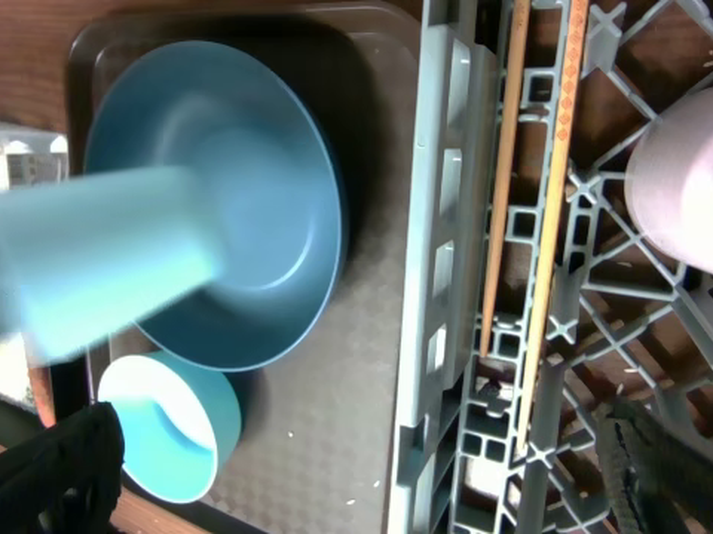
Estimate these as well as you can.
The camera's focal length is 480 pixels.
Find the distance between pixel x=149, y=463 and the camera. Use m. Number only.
0.39

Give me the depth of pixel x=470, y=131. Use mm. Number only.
212

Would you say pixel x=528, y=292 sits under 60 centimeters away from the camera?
Yep

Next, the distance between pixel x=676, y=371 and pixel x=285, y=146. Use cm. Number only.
26

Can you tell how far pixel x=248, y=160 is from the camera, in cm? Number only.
32

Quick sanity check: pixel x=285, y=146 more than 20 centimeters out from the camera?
Yep

